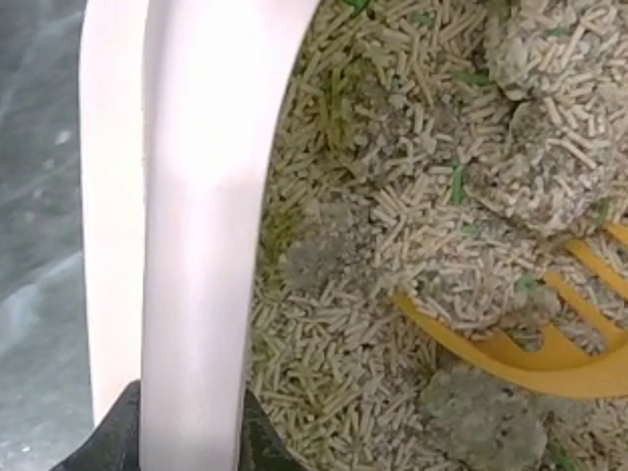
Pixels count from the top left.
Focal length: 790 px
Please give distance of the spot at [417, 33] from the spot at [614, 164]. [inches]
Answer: 2.5
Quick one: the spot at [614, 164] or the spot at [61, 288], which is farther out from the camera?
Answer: spot at [61, 288]
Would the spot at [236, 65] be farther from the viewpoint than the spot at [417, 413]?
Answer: no
